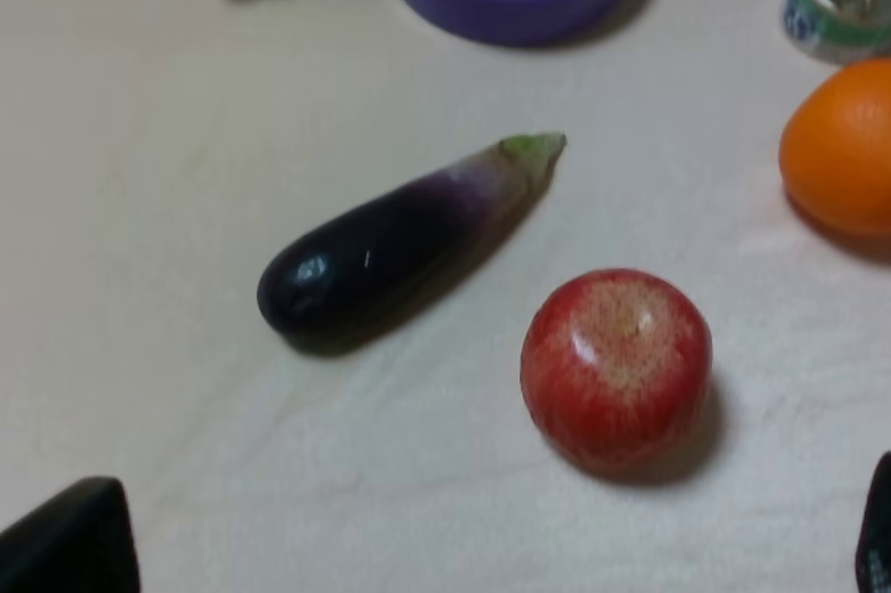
Numbering the items starting from the image's left edge, which gets number 1, the orange fruit located at 853,140 or the red apple?
the red apple
If the camera were pointing due south, would the orange fruit located at 853,140 be west or east of the red apple?
west
